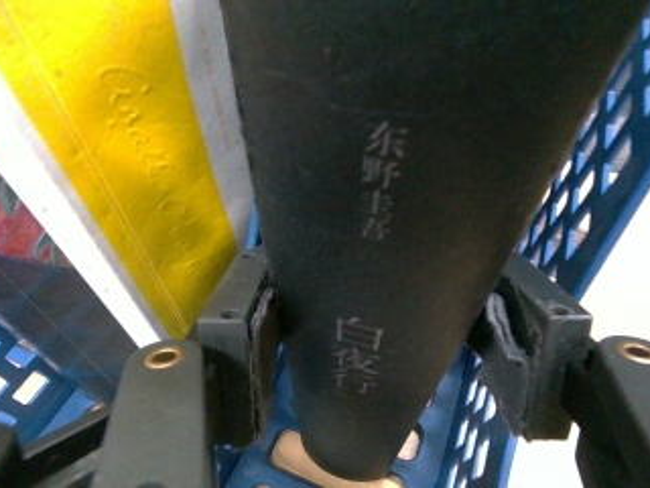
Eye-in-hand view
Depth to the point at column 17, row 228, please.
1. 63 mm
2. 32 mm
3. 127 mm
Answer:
3
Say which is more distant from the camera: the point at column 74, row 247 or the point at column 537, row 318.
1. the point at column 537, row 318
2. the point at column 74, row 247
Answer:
2
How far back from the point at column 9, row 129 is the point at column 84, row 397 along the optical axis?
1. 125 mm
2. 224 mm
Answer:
1
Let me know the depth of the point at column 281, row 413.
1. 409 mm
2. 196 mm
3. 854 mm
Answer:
2
